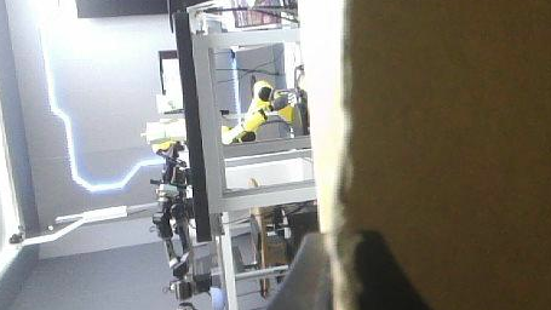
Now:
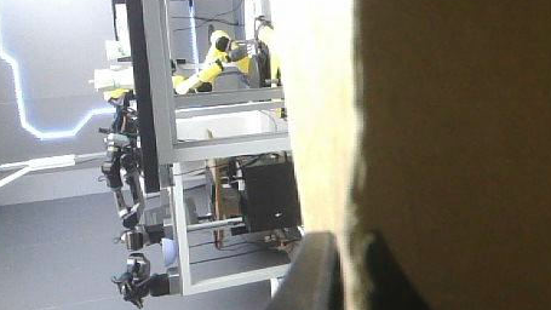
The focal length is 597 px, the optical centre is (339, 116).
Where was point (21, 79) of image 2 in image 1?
[73, 134]
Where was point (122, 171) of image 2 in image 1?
[172, 221]
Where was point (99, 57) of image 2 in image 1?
[148, 111]
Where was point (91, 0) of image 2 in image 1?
[140, 56]
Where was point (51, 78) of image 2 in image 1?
[102, 131]
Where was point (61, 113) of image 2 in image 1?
[111, 166]
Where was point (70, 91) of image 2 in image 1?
[120, 144]
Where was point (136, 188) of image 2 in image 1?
[185, 237]
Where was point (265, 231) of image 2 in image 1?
hidden
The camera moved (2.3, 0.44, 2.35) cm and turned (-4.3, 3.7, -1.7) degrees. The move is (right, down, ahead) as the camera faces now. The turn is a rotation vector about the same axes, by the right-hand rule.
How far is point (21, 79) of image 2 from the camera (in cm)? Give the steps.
Match in image 1: (73, 134)
Lens distortion: small
Corrected for the turn = (73, 134) rotated by (4.3, -3.7, 1.7) degrees = (25, 80)
Shift in x = 25 - 21 = 4 px, too small to triangulate
Depth ≈ 506.9 cm
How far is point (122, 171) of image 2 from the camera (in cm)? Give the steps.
Match in image 1: (172, 221)
Lens distortion: small
Corrected for the turn = (172, 221) rotated by (4.3, -3.7, 1.7) degrees = (129, 171)
Shift in x = 129 - 122 = 7 px, too small to triangulate
Depth ≈ 282.3 cm
